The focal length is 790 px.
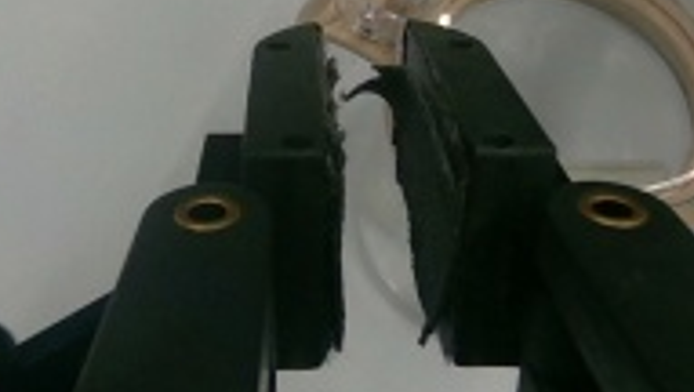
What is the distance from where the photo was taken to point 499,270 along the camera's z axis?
0.086 metres

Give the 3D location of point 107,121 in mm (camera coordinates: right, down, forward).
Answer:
(-82, -26, 264)

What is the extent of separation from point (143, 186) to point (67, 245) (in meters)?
0.030

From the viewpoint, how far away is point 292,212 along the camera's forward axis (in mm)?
83

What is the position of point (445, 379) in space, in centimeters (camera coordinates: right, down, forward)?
(2.9, 5.4, 24.5)

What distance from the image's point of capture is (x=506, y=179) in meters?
0.082

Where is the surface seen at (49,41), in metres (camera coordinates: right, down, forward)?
(-0.107, -0.055, 0.273)

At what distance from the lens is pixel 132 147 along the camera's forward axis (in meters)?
0.261

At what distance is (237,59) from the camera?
27.9cm

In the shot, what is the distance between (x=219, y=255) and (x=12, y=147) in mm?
213

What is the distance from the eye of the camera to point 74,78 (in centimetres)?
26.9

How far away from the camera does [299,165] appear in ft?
0.268

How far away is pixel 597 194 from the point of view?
0.260 feet

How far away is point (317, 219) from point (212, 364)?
28 mm

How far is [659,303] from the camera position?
0.216ft

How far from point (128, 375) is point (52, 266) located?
0.661 feet
